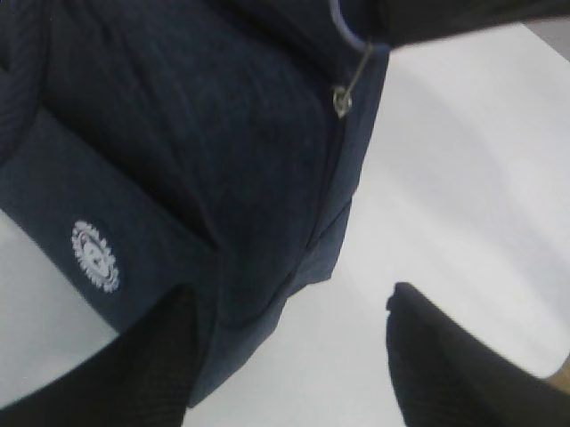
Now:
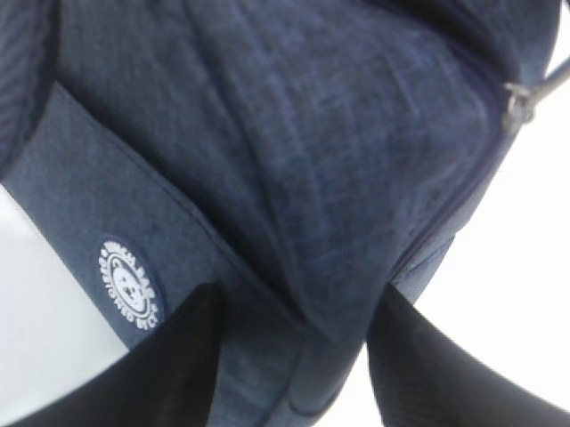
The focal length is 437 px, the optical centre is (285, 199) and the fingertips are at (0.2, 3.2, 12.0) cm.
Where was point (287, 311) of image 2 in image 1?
[209, 248]
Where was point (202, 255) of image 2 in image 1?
[145, 220]
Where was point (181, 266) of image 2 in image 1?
[131, 232]
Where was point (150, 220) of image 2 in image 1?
[106, 199]
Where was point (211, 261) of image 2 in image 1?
[152, 224]
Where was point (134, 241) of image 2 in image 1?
[97, 217]
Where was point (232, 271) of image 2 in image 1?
[167, 226]
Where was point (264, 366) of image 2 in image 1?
[201, 296]
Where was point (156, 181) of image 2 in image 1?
[107, 168]
